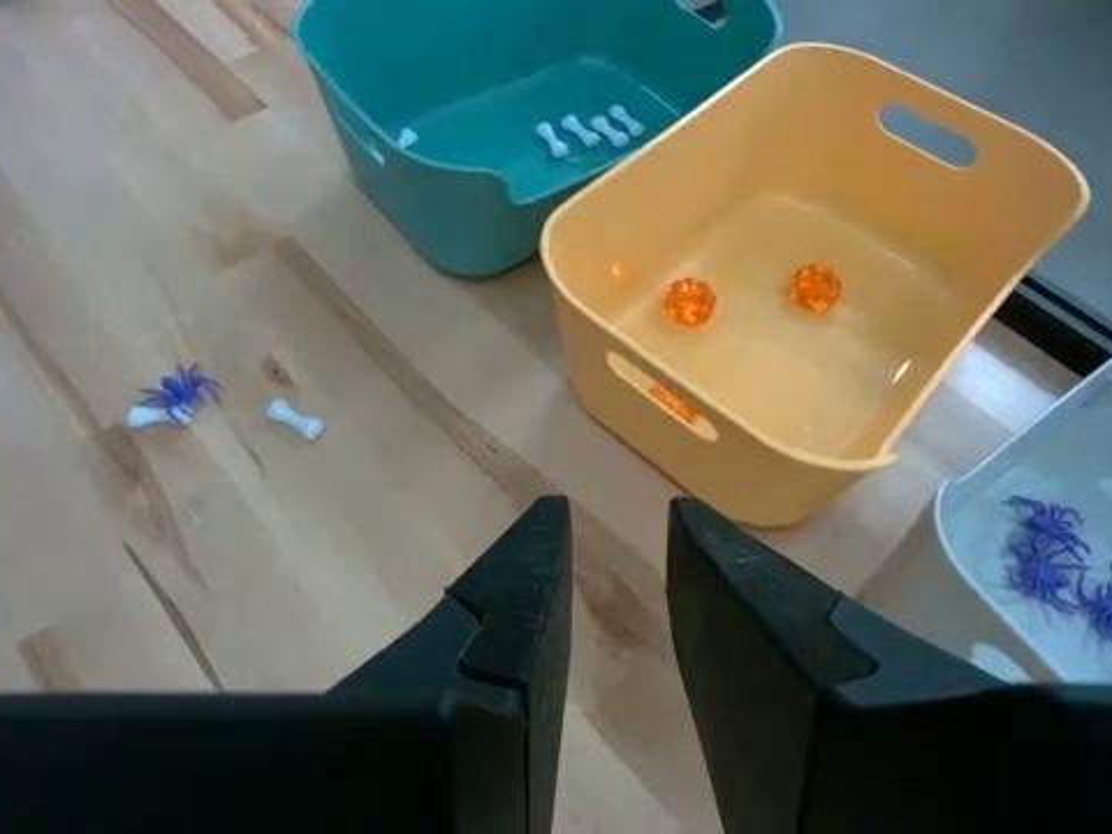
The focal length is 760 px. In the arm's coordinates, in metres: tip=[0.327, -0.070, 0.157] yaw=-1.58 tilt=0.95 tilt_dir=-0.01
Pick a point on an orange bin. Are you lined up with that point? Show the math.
Orange bin: at (842, 174)
Going straight down, the gripper lands at: (594, 752)
Gap right in the picture ≈ 0.128 m
Gap up in the picture ≈ 0.259 m
Picture right, in the arm's axes = (cos(yaw), sin(yaw)) = (cos(-1.58), sin(-1.58)) = (-0.009, -1.000)
Picture up, in the arm's axes = (-sin(yaw), cos(yaw)) = (1.000, -0.009)
Move = gap right * picture right + gap up * picture up = 0.128 * (-0.009, -1.000) + 0.259 * (1.000, -0.009) = (0.258, -0.130) m
New position = tip + move = (0.327, -0.070) + (0.258, -0.130) = (0.585, -0.200) m
Distance to move = sqrt(0.258^2 + (-0.130)^2) = 0.289 m
Lined up (within 0.02 m)? 0.289 >= 0.02, so no
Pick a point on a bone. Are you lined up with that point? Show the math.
Bone: at (281, 413)
Going straight down, the gripper lands at: (594, 752)
Gap right in the picture ≈ -0.127 m
Gap up in the picture ≈ 0.129 m
Picture right, in the arm's axes = (cos(yaw), sin(yaw)) = (cos(-1.58), sin(-1.58)) = (-0.009, -1.000)
Picture up, in the arm's axes = (-sin(yaw), cos(yaw)) = (1.000, -0.009)
Move = gap right * picture right + gap up * picture up = -0.127 * (-0.009, -1.000) + 0.129 * (1.000, -0.009) = (0.130, 0.126) m
New position = tip + move = (0.327, -0.070) + (0.130, 0.126) = (0.457, 0.056) m
Distance to move = sqrt(0.130^2 + 0.126^2) = 0.181 m
Lined up (within 0.02 m)? 0.181 >= 0.02, so no
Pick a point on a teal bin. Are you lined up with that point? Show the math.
Teal bin: at (452, 72)
Going straight down, the gripper lands at: (594, 752)
Gap right in the picture ≈ -0.070 m
Gap up in the picture ≈ 0.336 m
Picture right, in the arm's axes = (cos(yaw), sin(yaw)) = (cos(-1.58), sin(-1.58)) = (-0.009, -1.000)
Picture up, in the arm's axes = (-sin(yaw), cos(yaw)) = (1.000, -0.009)
Move = gap right * picture right + gap up * picture up = -0.070 * (-0.009, -1.000) + 0.336 * (1.000, -0.009) = (0.337, 0.067) m
New position = tip + move = (0.327, -0.070) + (0.337, 0.067) = (0.664, -0.003) m
Distance to move = sqrt(0.337^2 + 0.067^2) = 0.344 m
Lined up (within 0.02 m)? 0.344 >= 0.02, so no
